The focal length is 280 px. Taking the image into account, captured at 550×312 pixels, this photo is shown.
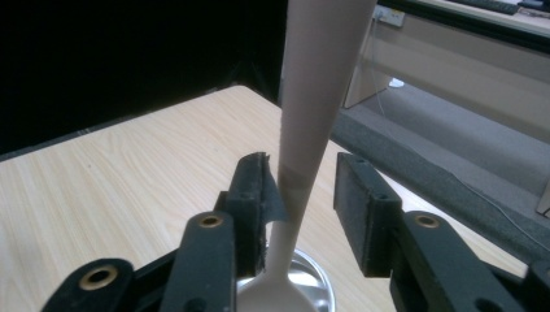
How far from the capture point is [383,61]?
1851 mm

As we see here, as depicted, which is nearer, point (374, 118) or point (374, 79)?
point (374, 118)

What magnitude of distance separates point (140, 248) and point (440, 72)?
178.1 centimetres

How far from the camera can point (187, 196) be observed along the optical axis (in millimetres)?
454

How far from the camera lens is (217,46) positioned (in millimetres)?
923

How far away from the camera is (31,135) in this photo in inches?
25.04

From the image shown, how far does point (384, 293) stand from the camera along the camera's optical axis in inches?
14.20

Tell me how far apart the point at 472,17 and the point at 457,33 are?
0.638 m

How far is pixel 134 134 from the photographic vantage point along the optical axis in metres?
0.562

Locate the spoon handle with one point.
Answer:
(322, 78)

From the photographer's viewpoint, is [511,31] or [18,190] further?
[511,31]

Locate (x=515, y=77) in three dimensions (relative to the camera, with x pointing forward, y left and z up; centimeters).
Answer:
(136.6, -117.7, 38.2)

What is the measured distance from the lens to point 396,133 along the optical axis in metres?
2.019

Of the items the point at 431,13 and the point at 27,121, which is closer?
the point at 27,121

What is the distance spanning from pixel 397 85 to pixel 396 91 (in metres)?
0.142

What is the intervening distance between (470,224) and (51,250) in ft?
5.595

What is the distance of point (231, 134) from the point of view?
590mm

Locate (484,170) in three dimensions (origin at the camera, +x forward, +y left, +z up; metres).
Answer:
(1.776, -1.333, -0.096)
